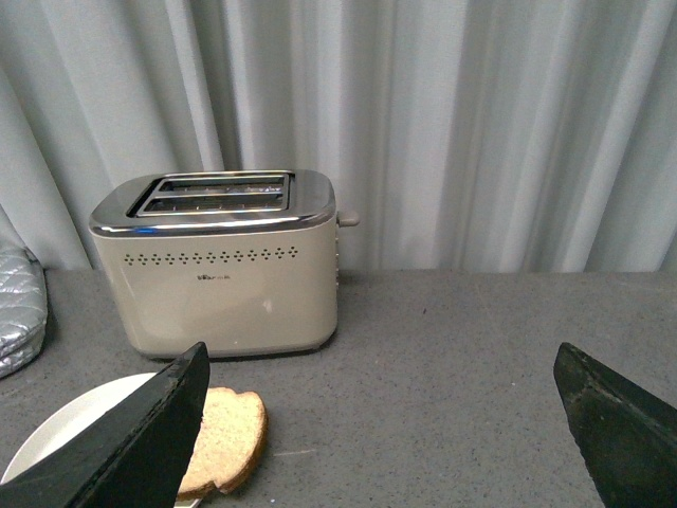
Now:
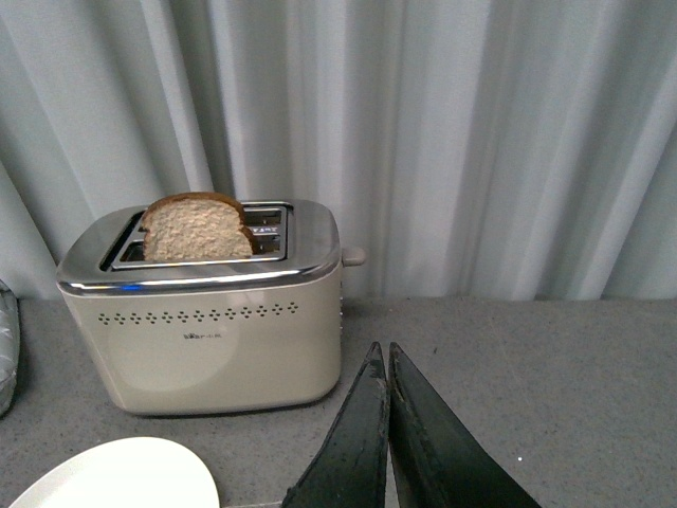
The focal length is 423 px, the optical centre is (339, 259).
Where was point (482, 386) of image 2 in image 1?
[467, 339]
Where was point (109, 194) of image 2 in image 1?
[130, 168]
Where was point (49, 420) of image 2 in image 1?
[74, 363]
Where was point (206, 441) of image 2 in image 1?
[215, 380]
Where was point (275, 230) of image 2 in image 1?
[278, 190]
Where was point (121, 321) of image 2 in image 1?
[143, 261]
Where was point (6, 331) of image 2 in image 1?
[36, 290]
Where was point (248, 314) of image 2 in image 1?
[253, 257]
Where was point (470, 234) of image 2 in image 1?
[458, 209]
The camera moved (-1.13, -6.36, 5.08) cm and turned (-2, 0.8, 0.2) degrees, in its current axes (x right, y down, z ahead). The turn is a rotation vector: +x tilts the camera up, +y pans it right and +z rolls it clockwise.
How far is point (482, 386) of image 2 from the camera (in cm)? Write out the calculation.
Same point in image 1: (467, 339)
Lens distortion: small
Without the rotation = (467, 339) rotated by (2, -0.8, -0.2) degrees = (460, 323)
Parallax in y = 323 - 386 = -63 px
Pixels from centre = 323 - 259 = 64 px
Depth = (focal length * move down - pixels from centre * move ahead) / parallax = (423 * (-6.36) - 64 * 5.08) / (-63) = (-2690.28 - 325.12) / (-63) = -3015.4 / (-63) = 47.9 cm
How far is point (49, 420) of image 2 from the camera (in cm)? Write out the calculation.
Same point in image 1: (74, 363)
Lens distortion: small
Without the rotation = (74, 363) rotated by (2, -0.8, -0.2) degrees = (68, 349)
Parallax in y = 349 - 420 = -71 px
Pixels from centre = 349 - 259 = 90 px
Depth = (focal length * move down - pixels from centre * move ahead) / parallax = (423 * (-6.36) - 90 * 5.08) / (-71) = (-2690.28 - 457.2) / (-71) = -3147.48 / (-71) = 44.3 cm
